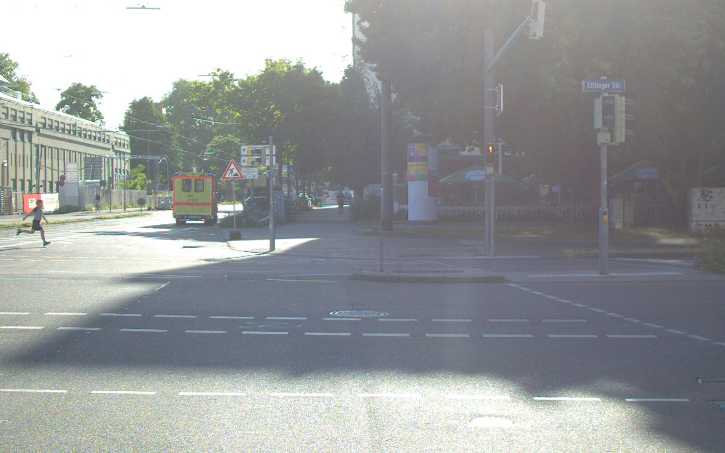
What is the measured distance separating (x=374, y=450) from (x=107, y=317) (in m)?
9.33

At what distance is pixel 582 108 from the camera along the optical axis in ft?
145

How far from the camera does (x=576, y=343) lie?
1583 centimetres

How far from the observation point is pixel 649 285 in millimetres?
23459

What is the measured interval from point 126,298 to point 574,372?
354 inches

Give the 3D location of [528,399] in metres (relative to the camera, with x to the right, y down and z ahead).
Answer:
(1.32, 1.37, 11.52)

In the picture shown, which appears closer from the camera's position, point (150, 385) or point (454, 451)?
point (454, 451)

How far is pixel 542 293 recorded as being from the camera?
2234 centimetres

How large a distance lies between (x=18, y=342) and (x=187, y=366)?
258 cm

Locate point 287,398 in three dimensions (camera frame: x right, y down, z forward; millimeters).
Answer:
(-584, 1336, 11339)

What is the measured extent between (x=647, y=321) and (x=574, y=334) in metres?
1.88

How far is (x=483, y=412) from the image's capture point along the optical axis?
35.3ft

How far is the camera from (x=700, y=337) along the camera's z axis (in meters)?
16.4

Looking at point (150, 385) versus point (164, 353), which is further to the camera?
point (164, 353)

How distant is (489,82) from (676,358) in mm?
33460

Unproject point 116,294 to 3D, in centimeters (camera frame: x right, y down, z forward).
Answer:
(-364, 100, 2147)

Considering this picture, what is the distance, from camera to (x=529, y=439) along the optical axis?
963 centimetres

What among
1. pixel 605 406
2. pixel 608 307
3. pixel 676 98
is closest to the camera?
pixel 605 406

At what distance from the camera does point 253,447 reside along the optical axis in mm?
9091

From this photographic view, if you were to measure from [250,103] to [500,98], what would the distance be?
37074 millimetres

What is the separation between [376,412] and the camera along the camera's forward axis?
35.0ft

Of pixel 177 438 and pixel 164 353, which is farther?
pixel 164 353

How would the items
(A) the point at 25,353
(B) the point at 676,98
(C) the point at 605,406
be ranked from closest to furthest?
(C) the point at 605,406, (A) the point at 25,353, (B) the point at 676,98
